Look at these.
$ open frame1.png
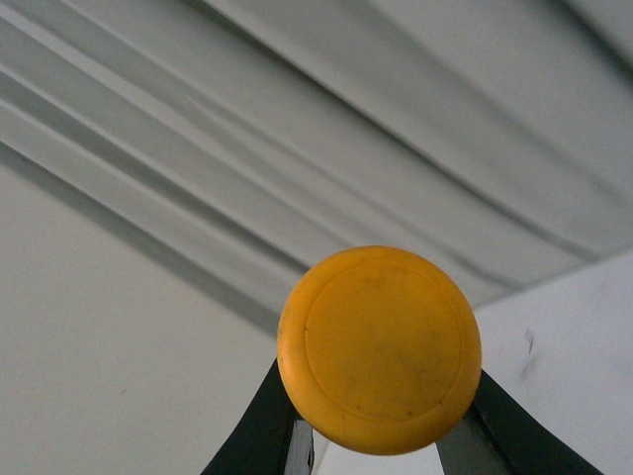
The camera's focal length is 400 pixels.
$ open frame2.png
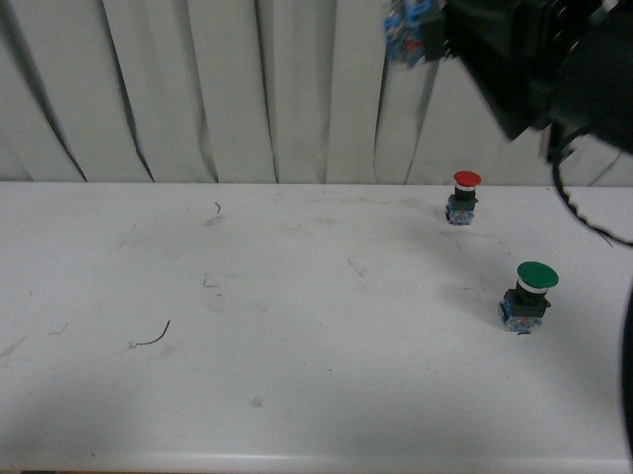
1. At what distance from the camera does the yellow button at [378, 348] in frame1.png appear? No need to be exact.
Roughly 3 inches.
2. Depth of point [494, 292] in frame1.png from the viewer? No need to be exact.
Approximately 23 inches.
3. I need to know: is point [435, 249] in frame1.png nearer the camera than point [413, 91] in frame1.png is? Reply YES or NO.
NO
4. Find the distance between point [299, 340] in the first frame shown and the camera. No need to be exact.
It's 3 inches away.
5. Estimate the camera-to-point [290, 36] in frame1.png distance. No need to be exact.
Maybe 15 inches.
